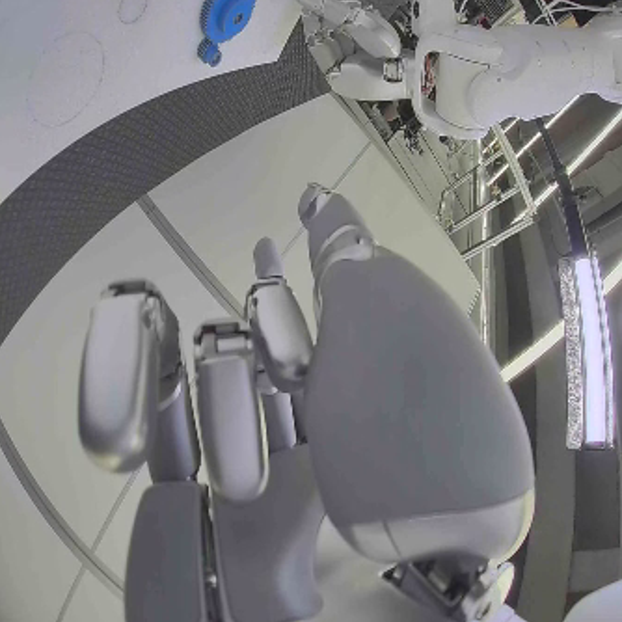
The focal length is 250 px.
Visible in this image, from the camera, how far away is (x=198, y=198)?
821 mm

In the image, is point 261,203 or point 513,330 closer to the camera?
point 261,203

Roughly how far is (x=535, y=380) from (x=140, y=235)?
2.905m

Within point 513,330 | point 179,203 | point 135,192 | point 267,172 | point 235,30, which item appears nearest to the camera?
point 235,30

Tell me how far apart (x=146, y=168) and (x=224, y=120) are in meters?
0.148

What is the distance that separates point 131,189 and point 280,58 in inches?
10.85

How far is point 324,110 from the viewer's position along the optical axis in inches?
41.87

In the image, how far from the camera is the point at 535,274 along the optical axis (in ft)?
6.234

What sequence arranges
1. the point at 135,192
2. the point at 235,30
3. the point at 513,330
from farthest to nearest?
1. the point at 513,330
2. the point at 135,192
3. the point at 235,30

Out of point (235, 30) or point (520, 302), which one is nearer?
point (235, 30)

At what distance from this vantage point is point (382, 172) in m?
1.198

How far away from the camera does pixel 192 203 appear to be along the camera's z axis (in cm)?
81.1

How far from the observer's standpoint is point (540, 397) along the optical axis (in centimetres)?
161.9

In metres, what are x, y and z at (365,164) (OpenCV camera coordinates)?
(0.277, -0.608, 1.194)

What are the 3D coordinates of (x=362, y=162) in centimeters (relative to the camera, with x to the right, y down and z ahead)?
(25.7, -61.4, 119.2)

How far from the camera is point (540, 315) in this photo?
68.43 inches

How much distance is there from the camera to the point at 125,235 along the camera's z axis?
2.172ft

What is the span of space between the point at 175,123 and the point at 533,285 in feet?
9.531

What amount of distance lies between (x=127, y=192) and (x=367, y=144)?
1219 mm

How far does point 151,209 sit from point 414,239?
120.1 cm

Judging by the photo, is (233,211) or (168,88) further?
(233,211)

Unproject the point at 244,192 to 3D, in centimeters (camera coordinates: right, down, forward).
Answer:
(-26.8, -37.0, 94.0)

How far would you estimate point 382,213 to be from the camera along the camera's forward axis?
1228 millimetres
